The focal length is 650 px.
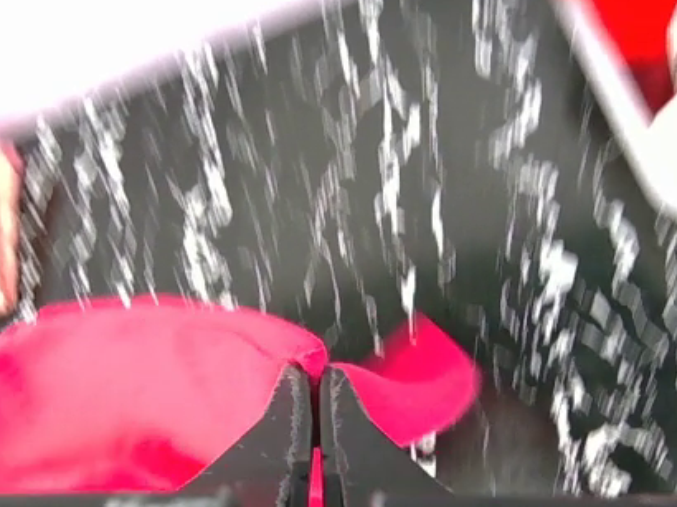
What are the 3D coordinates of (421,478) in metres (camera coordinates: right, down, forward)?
(0.011, 0.029, 0.081)

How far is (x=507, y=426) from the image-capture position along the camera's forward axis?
0.511 metres

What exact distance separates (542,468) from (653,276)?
0.561 ft

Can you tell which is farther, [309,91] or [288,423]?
[309,91]

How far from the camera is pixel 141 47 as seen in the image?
744 millimetres

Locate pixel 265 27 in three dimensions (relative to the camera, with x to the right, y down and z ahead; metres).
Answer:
(-0.083, -0.253, 0.743)

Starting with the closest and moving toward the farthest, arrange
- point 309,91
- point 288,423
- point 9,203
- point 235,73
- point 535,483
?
1. point 288,423
2. point 535,483
3. point 309,91
4. point 235,73
5. point 9,203

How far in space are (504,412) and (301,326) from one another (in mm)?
205

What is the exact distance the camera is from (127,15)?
698 mm

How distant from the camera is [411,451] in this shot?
53.3cm

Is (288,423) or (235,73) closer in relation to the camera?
(288,423)

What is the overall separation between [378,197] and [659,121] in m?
0.260

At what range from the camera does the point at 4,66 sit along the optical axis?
74.1cm

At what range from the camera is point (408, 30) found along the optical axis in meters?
0.669

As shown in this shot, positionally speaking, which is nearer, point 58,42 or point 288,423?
point 288,423

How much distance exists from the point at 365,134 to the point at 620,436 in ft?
1.179

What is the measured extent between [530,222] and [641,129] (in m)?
0.134

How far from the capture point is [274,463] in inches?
3.46

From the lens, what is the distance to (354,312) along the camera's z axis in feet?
1.961

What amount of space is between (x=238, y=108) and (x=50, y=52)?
0.220 m

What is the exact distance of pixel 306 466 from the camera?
8.8 cm

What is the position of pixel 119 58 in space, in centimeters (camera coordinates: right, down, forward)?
(-25.3, -22.5, 75.6)

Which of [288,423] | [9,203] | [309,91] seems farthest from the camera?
[9,203]
